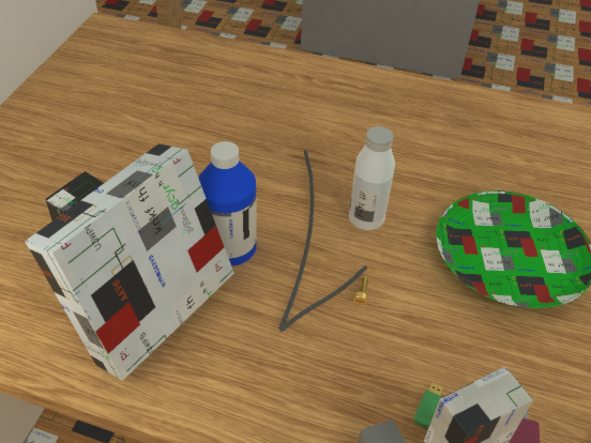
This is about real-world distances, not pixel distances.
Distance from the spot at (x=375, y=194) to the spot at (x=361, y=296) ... 5.0 inches
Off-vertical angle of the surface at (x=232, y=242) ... 0°
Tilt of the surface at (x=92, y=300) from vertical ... 19°
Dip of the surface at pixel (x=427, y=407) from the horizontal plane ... 0°
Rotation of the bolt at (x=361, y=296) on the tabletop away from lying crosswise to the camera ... 75°
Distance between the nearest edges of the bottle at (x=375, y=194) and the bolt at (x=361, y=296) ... 3.3 inches
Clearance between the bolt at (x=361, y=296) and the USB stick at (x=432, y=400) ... 4.5 inches
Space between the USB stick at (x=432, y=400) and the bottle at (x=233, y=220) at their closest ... 10.0 inches
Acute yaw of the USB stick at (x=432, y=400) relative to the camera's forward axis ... 25°
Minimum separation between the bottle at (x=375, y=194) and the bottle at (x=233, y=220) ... 4.9 inches
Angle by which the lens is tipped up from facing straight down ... 43°
